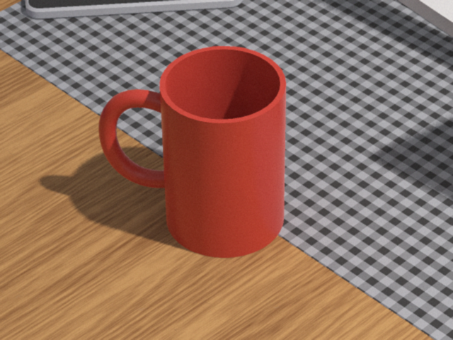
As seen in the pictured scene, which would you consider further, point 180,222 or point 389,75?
point 389,75

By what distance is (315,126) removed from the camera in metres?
0.927

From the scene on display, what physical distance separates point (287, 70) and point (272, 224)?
0.157 metres

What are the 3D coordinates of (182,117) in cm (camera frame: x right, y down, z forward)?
(-2.2, -2.7, 78.7)

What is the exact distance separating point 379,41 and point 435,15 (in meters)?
0.042

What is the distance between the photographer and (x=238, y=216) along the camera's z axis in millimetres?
823

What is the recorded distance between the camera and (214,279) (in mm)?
829

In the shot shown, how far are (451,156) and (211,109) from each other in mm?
151

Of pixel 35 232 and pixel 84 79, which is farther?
pixel 84 79

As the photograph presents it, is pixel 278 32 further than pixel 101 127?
Yes

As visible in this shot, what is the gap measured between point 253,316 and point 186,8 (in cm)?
28.2

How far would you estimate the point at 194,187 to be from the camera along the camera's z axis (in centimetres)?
81.3

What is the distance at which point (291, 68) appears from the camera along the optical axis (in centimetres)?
97.1

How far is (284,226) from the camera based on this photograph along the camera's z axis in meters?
0.860

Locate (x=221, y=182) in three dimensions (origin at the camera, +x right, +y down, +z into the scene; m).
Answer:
(-0.002, 0.006, 0.806)

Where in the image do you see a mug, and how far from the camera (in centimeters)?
(213, 156), 79.5 centimeters

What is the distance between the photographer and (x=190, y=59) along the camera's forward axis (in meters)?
0.825

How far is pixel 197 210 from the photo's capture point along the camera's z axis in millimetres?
823
